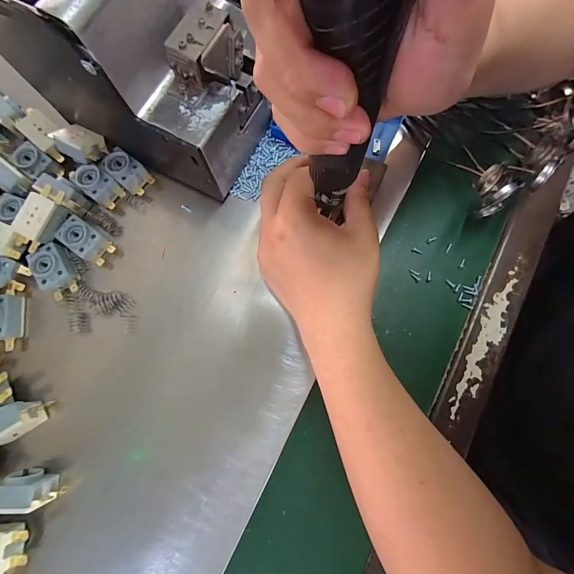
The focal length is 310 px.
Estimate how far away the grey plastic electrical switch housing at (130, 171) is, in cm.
29.1
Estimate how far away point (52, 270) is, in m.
0.262
